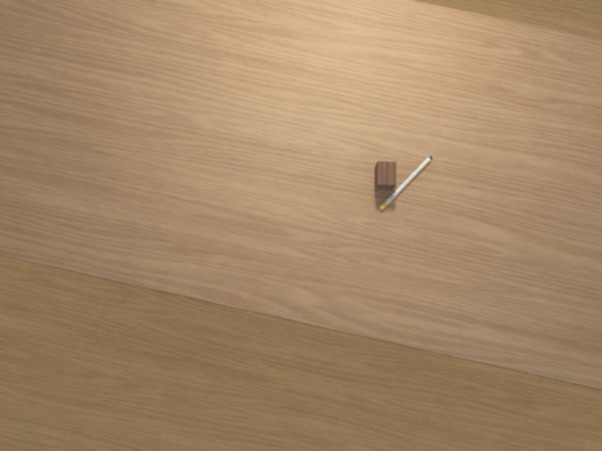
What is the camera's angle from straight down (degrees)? 9°
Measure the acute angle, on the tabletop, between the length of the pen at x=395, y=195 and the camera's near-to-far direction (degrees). 44°
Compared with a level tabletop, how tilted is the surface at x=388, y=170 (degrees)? 0°
